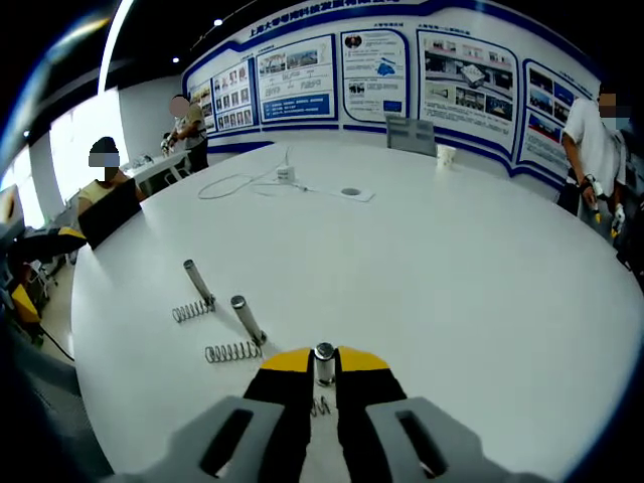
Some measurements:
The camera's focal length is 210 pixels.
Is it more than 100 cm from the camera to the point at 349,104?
yep
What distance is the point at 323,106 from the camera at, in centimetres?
195.7 cm
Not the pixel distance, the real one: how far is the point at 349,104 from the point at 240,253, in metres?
2.170 m
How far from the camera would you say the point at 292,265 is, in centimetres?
26.0 cm
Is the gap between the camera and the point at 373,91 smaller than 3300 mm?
yep
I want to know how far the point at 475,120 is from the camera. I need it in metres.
1.257 m
